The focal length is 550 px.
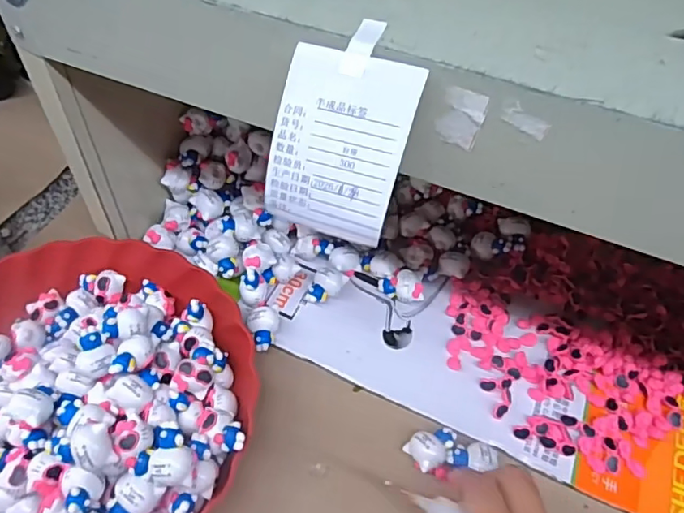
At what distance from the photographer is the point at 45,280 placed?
0.430 metres

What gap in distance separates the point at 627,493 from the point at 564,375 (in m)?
0.082

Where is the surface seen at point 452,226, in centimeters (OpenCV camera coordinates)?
(9.6, -2.7, 49.0)

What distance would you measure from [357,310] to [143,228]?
0.624 ft

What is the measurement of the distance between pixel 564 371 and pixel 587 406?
27 millimetres

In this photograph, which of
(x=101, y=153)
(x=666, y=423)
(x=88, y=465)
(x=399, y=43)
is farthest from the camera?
(x=666, y=423)

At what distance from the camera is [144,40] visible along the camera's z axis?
245mm

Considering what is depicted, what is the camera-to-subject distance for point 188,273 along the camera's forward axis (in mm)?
422

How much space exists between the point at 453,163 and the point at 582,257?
11.56 inches

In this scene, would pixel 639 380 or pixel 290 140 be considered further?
pixel 639 380

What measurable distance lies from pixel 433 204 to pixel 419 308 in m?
0.099

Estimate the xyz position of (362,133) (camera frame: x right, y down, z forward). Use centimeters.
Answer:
(0.8, -4.7, 21.0)

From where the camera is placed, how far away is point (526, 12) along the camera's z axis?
8.75 inches

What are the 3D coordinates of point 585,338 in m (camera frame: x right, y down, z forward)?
(0.183, 0.061, 0.434)

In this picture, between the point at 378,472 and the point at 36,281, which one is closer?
the point at 378,472

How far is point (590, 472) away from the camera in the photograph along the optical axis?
0.385m

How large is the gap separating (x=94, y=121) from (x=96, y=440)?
19.6 centimetres

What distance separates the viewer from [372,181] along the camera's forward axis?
0.700 ft

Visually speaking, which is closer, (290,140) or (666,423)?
(290,140)

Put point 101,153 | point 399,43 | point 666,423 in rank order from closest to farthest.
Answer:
point 399,43
point 101,153
point 666,423

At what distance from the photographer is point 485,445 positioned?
38.9 centimetres

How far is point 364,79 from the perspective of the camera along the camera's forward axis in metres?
0.205

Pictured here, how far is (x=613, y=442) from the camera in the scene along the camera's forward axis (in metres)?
0.394
